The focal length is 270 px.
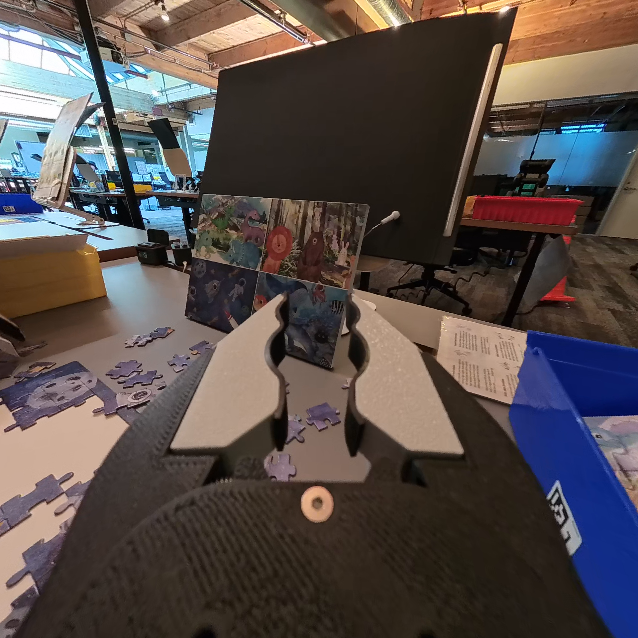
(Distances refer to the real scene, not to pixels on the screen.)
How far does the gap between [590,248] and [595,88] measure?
2.476 metres

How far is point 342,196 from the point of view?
1.250 feet

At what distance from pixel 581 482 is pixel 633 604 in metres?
0.056

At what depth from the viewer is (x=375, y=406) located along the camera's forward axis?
73 millimetres

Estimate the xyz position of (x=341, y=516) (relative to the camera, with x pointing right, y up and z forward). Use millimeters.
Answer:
(4, -36, 48)

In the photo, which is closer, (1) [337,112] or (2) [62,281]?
(1) [337,112]

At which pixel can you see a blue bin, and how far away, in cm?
(552,449), 19.9 cm

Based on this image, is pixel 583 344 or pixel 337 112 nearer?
pixel 583 344

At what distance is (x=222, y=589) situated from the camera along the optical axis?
0.132 feet

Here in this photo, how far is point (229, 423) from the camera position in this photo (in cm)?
6.8

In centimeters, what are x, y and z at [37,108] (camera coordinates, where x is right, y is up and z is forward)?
(-474.6, 354.2, 451.1)

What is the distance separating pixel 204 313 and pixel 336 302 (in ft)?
0.820

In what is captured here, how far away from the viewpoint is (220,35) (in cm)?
491.2

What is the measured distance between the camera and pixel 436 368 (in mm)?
86

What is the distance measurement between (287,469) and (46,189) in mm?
1498

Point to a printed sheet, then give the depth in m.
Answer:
(483, 359), 0.399 m

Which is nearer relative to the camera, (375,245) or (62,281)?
(375,245)

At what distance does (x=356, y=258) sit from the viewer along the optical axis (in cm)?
34.4

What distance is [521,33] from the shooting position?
416.4 centimetres
